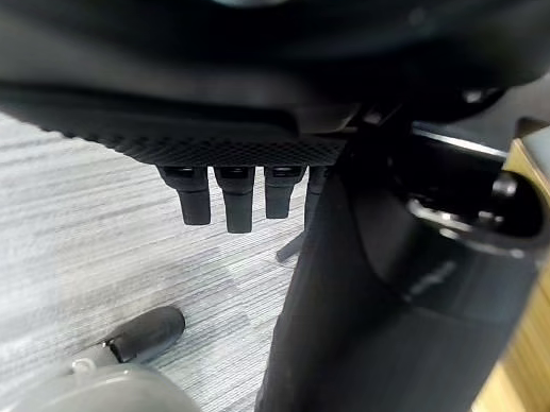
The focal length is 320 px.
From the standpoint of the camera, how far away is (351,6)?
46 millimetres

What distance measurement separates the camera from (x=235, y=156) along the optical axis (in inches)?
3.50

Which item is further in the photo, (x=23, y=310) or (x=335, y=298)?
(x=23, y=310)

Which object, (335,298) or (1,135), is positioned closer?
(335,298)

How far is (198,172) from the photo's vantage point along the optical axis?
125mm

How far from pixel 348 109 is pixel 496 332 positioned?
1.83 inches

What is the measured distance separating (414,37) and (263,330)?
606mm

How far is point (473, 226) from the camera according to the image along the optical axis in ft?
0.169

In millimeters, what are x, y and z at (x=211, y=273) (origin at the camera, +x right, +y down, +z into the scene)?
(-116, 123, 587)

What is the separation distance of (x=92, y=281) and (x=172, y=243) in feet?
0.447

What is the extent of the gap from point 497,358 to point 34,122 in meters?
0.100

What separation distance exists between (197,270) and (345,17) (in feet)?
1.877

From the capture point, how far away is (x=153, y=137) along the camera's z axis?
75mm

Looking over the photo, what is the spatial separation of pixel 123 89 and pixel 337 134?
0.146ft

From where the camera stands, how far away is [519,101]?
6.4 centimetres

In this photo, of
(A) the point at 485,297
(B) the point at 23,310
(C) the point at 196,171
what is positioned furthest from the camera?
(B) the point at 23,310

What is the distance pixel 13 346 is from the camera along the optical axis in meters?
0.482

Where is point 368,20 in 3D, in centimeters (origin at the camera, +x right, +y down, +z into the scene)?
(1.4, -2.7, 4.7)

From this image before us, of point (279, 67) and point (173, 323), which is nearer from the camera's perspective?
point (279, 67)

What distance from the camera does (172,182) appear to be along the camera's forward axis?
0.127 metres

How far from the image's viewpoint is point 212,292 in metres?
0.582

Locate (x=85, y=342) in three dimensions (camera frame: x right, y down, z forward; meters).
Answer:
(-0.294, 0.212, 0.507)

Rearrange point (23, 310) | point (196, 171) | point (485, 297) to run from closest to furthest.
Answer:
point (485, 297), point (196, 171), point (23, 310)
